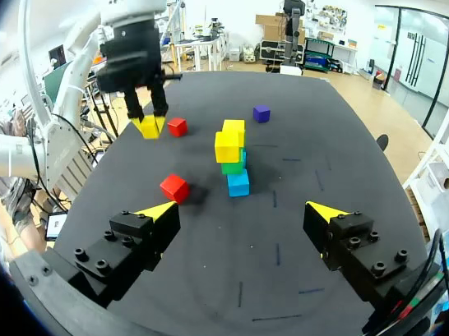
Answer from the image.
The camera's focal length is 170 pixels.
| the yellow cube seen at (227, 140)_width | 2.9 centimetres |
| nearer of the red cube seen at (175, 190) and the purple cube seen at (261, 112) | the red cube |
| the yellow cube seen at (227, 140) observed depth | 21.8 centimetres |
